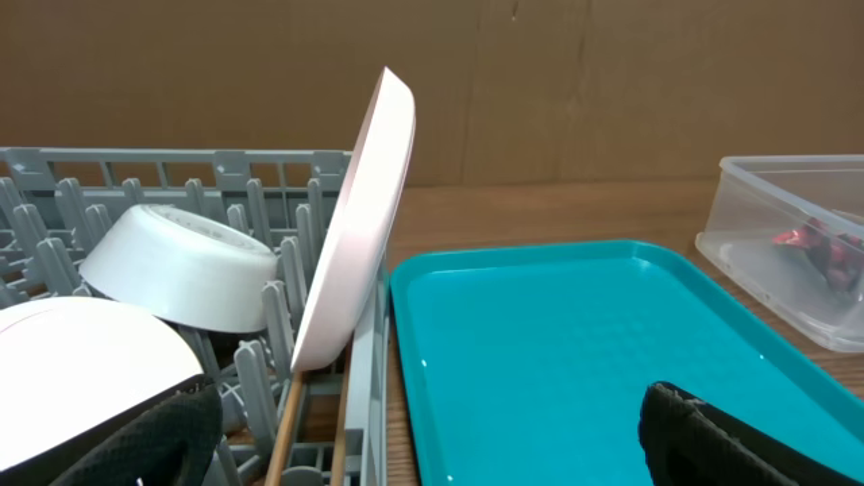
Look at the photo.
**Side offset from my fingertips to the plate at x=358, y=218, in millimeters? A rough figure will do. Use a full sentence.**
The arm's lateral step to align the jaws with the plate at x=358, y=218 is 32 mm to the left.

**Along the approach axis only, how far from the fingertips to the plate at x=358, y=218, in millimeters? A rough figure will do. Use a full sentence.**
Along where the gripper points, the separation between its tips and the plate at x=358, y=218 is 104 mm.

